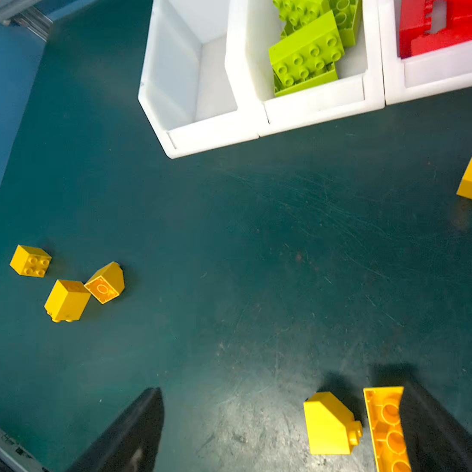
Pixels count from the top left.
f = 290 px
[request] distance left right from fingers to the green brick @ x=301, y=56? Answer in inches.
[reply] 1.0 inches to the right.
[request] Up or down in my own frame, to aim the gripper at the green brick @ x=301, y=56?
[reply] Move the gripper up.
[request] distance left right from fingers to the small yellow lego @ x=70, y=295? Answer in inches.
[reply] 10.3 inches to the left.
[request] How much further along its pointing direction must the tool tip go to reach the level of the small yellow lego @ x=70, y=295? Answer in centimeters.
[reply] 24.2 centimeters along the approach axis.
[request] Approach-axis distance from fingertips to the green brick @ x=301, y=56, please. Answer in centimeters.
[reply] 24.9 centimeters.
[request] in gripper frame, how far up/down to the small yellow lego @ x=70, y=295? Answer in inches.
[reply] It's 5.1 inches down in the gripper's frame.
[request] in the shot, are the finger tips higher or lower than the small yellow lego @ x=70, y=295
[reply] In the shot, the finger tips appear lower than the small yellow lego @ x=70, y=295.
